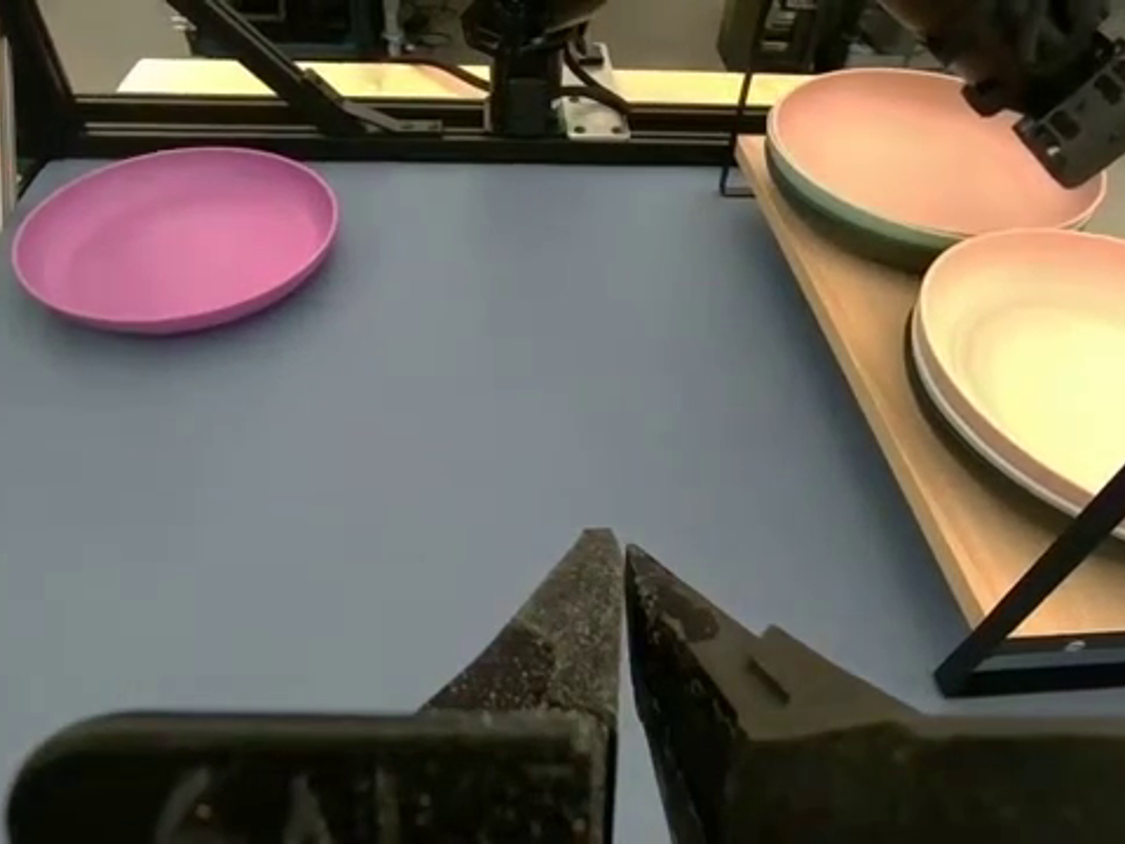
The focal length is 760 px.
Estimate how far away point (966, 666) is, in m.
0.30
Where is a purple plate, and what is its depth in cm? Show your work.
Location: (181, 235)
Edge pixels: (17, 240), (331, 240)
Size in pixels = 331 - 17 = 314 px
True size ≈ 18.9 cm
Depth = focal length * true size / size in pixels = 760 * 18.9 / 314 = 45.7 cm
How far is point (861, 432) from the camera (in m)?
0.41
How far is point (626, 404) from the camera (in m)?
0.42
